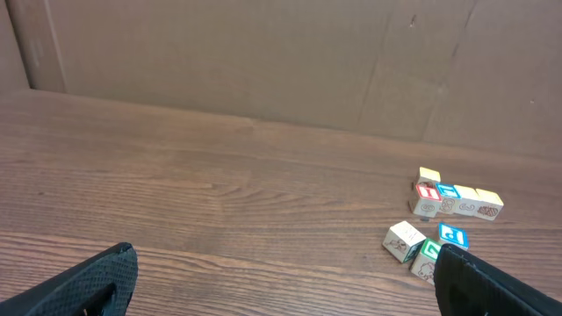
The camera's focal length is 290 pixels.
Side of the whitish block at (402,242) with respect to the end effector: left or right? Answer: Right
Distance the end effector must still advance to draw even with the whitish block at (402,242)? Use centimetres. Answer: Roughly 16.9 centimetres
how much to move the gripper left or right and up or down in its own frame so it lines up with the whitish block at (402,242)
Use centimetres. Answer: Right by 13.3 centimetres and down by 14.7 centimetres
